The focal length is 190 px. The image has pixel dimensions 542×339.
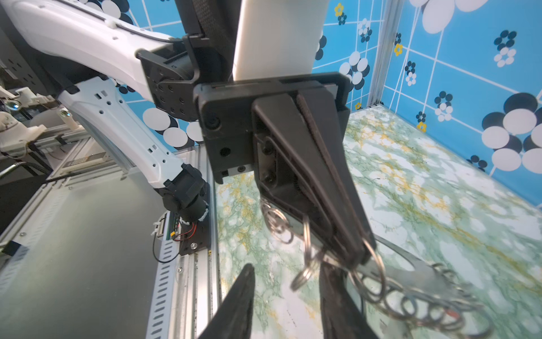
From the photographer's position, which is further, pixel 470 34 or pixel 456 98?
pixel 456 98

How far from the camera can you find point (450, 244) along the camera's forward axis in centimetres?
39.4

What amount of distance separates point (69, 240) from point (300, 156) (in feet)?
2.39

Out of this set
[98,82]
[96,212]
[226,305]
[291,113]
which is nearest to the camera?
[226,305]

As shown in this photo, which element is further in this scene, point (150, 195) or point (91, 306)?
point (150, 195)

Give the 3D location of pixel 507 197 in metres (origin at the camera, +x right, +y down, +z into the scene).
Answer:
(0.525, 0.075, 0.450)

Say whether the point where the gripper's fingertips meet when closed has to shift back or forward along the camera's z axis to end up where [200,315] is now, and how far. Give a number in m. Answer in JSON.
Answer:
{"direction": "back", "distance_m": 0.031}

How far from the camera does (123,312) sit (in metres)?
0.37

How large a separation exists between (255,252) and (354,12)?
2.463ft

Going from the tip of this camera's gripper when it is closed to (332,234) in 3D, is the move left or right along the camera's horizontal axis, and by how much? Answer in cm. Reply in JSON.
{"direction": "right", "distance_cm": 2.1}

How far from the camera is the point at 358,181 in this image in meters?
0.53

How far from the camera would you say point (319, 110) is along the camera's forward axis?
10.0 cm

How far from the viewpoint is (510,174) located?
1.579 ft

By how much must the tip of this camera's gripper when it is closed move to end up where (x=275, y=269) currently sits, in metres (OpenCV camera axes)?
(-0.021, 0.156, 0.302)

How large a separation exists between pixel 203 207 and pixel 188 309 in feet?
0.65

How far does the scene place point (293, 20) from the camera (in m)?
0.10

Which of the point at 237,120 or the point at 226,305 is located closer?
the point at 226,305

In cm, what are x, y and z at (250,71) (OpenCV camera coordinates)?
(-2.1, -5.1, 11.2)

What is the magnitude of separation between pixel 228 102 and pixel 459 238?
526 mm

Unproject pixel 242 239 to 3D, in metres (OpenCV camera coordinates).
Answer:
(-0.104, 0.168, 0.448)

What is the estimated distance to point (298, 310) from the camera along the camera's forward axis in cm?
34.4

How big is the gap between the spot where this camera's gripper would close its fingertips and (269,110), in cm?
7.6

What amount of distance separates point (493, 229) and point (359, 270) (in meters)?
0.53

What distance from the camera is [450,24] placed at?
1.715ft

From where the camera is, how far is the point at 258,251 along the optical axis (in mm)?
425

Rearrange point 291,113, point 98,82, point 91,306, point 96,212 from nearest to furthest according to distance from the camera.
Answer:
point 291,113, point 98,82, point 91,306, point 96,212

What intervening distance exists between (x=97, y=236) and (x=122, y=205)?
0.292 feet
